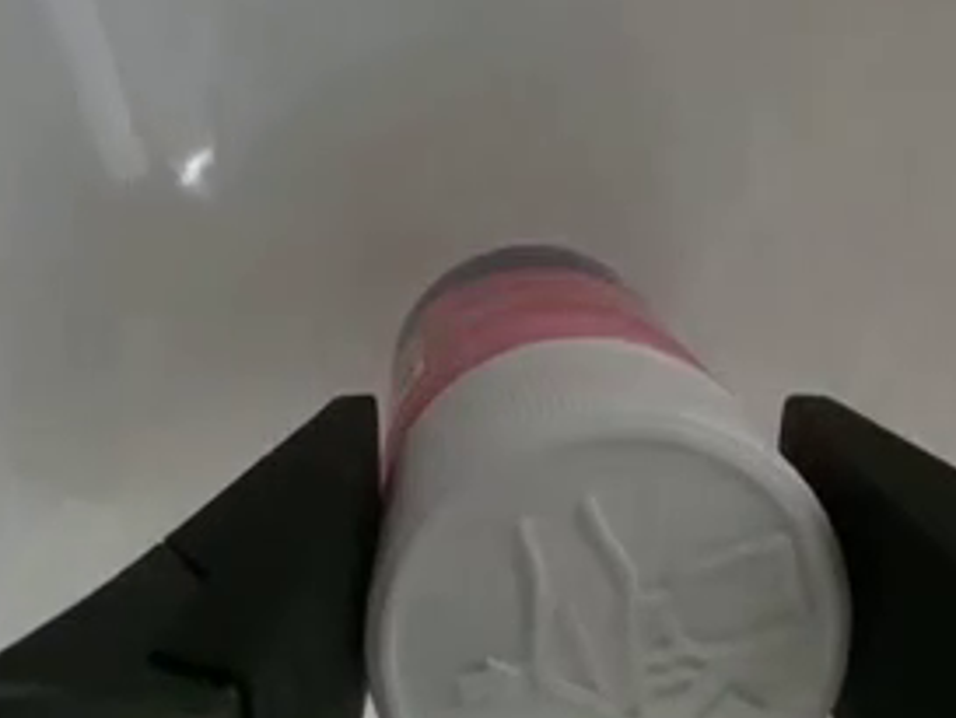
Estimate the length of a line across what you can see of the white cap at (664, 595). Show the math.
Real span ≈ 3.5 cm
Edges: (376, 595), (845, 595)
Apparent span = 845 - 376 = 469 px
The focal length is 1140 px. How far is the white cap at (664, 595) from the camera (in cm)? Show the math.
Distance from the camera = focal length * real span / apparent span = 1140 * 3.5 / 469 = 8.5 cm
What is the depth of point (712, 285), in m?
0.187
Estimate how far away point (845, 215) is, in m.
0.190
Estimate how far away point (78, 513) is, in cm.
17.3
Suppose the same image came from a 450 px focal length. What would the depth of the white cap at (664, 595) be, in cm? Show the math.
Distance from the camera = focal length * real span / apparent span = 450 * 3.5 / 469 = 3.4 cm
